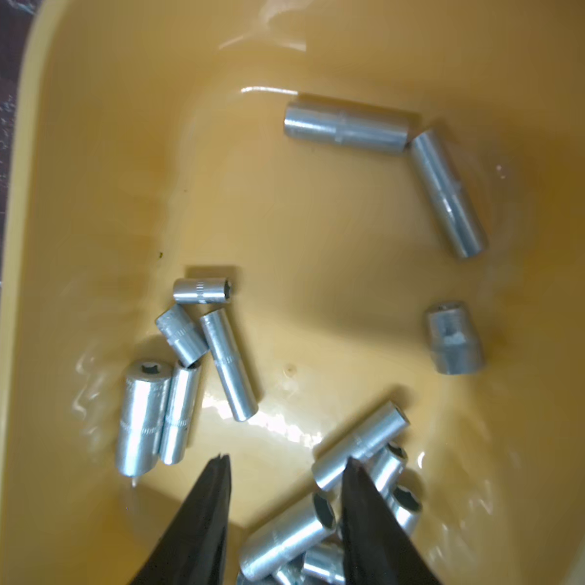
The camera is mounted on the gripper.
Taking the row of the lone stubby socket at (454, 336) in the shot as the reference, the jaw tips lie below it.
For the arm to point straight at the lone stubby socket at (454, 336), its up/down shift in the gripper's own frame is 18 millimeters up.
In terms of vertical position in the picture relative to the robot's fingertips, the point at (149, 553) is further down.
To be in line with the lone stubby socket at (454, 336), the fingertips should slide 63 millimeters to the right.
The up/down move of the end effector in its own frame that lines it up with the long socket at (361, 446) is 30 millimeters down.
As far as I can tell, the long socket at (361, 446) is 139 millimeters from the camera.
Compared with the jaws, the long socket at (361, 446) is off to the right.
